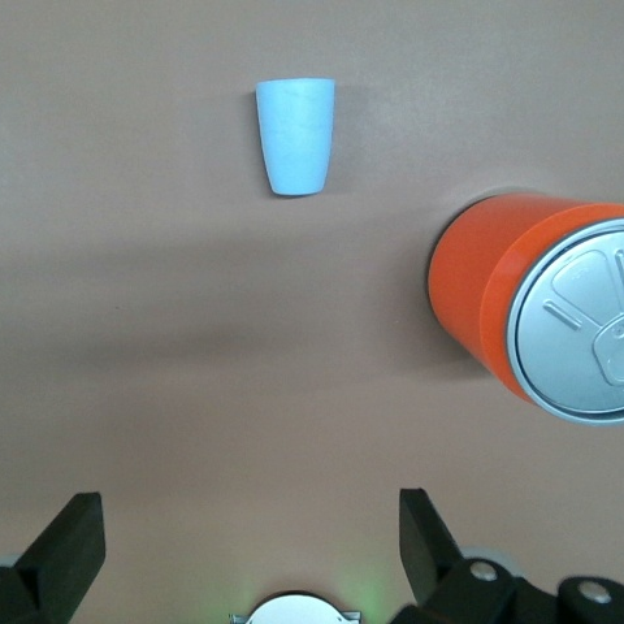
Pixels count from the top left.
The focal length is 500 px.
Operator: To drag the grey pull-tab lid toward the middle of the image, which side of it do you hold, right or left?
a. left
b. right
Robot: a
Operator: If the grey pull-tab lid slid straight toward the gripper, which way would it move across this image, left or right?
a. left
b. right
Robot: a
